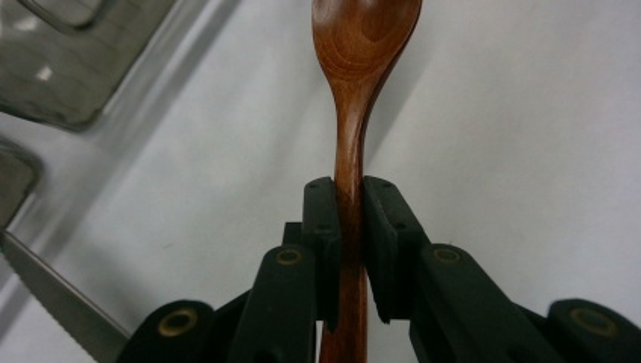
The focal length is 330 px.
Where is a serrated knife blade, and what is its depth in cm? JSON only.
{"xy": [94, 330], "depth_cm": 11.8}
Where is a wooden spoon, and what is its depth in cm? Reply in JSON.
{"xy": [363, 27], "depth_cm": 9.6}
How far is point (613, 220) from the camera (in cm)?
14.6
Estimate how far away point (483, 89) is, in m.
0.148
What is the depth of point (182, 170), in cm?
14.1
